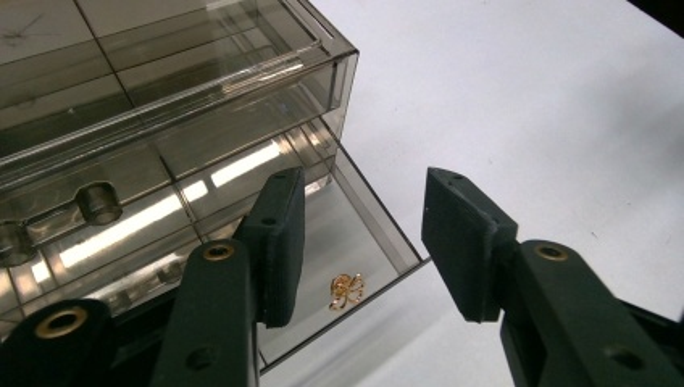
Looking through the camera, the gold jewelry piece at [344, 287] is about 0.193 meters away.
